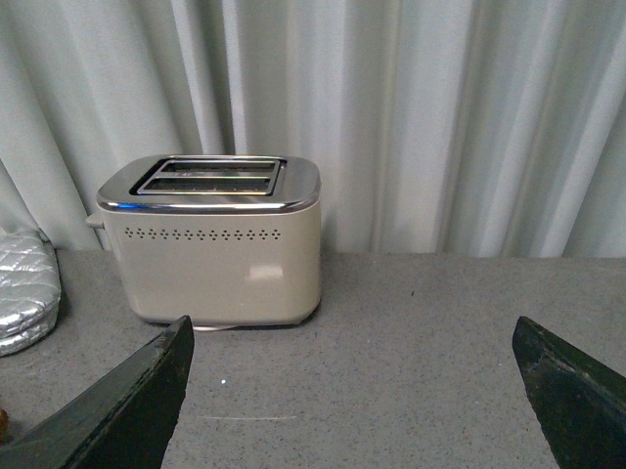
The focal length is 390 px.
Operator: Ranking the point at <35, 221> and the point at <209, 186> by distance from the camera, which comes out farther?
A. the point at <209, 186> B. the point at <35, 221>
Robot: B
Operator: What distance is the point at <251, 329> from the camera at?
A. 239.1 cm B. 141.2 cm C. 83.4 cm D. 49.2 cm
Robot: D
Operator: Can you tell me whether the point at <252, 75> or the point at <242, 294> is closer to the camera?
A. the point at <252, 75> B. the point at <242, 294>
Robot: B
